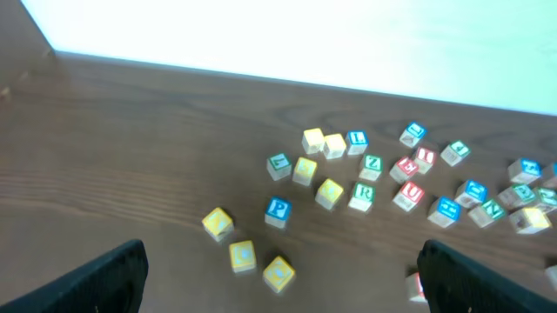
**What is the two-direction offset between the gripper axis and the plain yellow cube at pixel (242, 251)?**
left 5 centimeters, down 20 centimeters

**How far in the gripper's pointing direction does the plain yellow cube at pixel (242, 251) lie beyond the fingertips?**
20 centimeters

